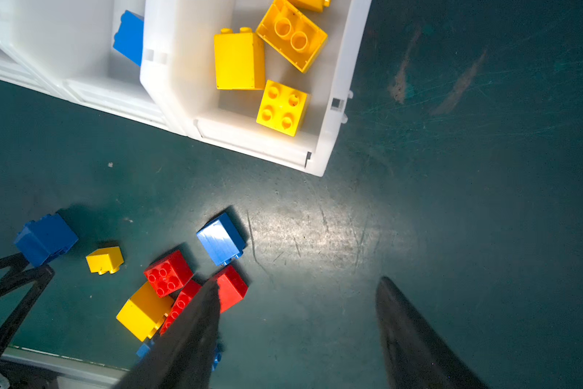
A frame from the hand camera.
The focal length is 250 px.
### On the screen, to get to the blue lego @ 46,239, which vertical direction does the square yellow brick @ 143,313 need to take?
up

### Determine if the blue lego @ 46,239 sits right or left of the square yellow brick @ 143,313 in the picture.
left

### So the gripper opens to 10 cm. Is the square yellow brick @ 143,313 too wide for it? Answer yes or no.
no

